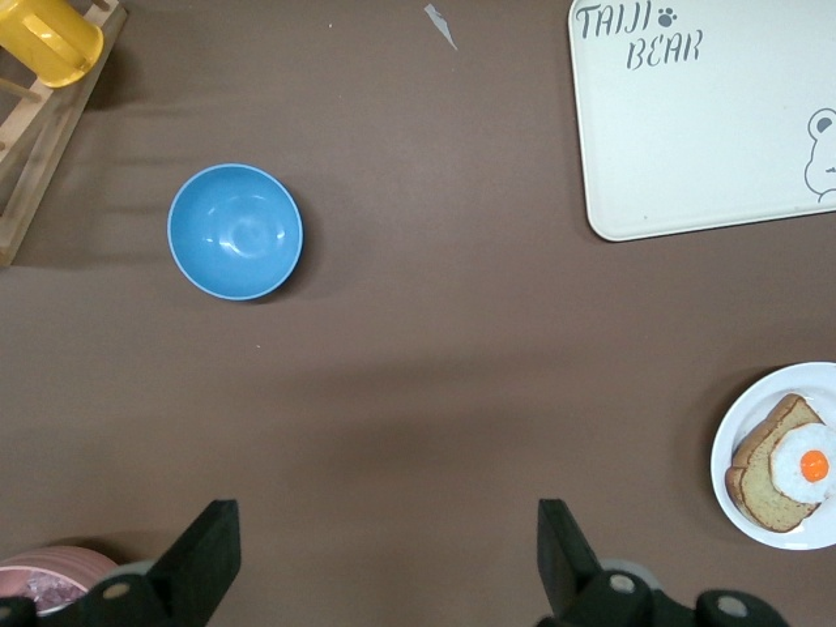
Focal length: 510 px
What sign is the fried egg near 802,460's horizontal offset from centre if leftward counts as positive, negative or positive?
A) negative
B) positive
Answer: A)
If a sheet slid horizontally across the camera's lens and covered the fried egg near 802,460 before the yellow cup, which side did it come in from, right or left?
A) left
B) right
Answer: B)
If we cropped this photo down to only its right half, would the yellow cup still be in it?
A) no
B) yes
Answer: A)
